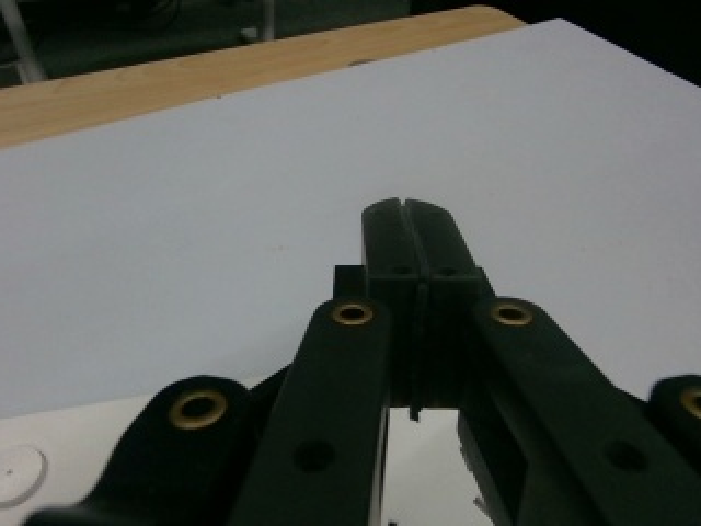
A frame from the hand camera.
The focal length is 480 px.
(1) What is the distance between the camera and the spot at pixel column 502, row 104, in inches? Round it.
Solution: I'd estimate 14 in.
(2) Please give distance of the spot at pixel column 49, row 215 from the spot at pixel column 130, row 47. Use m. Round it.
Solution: Best guess: 1.66 m.
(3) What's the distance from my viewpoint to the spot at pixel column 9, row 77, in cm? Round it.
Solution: Its depth is about 141 cm.
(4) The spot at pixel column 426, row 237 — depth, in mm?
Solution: 94 mm, roughly.
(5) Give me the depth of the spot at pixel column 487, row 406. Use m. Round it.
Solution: About 0.07 m.
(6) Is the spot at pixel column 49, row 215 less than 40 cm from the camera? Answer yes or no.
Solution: Yes.
